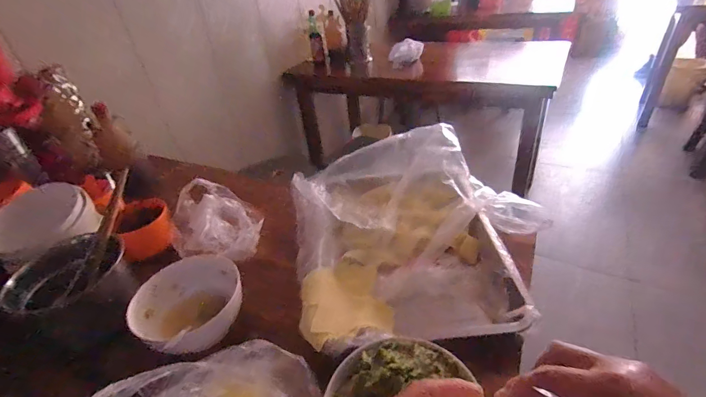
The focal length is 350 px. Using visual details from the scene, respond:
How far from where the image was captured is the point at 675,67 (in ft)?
5.570

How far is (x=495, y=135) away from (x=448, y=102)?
1.017ft

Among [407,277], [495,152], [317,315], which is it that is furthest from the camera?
[495,152]

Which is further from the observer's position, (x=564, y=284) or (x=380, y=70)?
(x=380, y=70)

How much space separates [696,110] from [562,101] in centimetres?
59.5

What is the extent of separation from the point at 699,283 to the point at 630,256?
0.607 ft

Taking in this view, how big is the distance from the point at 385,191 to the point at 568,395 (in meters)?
0.460

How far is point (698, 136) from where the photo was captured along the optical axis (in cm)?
139.4

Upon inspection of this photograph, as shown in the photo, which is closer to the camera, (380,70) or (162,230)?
(162,230)

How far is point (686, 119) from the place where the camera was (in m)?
1.747

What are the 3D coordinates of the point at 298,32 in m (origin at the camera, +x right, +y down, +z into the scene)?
(-0.224, -0.681, 1.452)

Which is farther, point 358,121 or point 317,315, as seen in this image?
point 358,121

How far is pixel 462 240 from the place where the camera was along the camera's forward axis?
55.3cm

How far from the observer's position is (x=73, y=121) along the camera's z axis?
71.8 centimetres

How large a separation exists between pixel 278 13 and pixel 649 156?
1.636m

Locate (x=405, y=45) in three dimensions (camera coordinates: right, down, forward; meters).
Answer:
(0.189, -0.546, 1.265)

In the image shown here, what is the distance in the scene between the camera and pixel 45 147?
66.5cm

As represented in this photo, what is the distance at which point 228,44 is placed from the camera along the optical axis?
1.125 meters

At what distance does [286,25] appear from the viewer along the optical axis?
4.566 ft

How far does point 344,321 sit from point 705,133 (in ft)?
5.541

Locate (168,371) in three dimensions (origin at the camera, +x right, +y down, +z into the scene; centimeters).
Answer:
(-19.6, 18.3, 37.7)

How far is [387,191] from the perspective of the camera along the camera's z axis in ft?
2.096

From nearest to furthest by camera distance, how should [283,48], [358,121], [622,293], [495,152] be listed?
[622,293] < [283,48] < [358,121] < [495,152]
